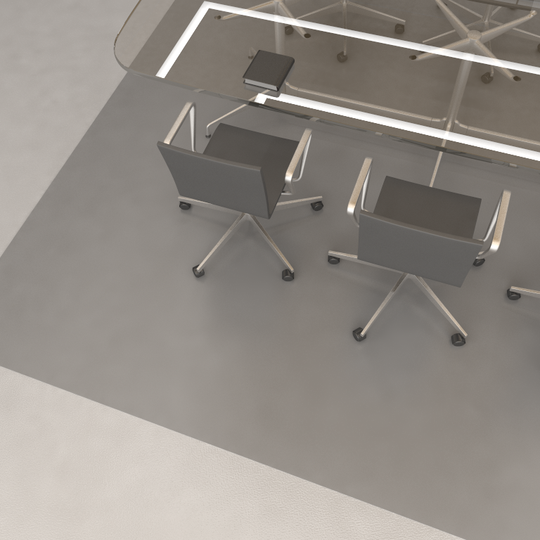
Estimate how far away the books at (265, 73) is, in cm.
261.9
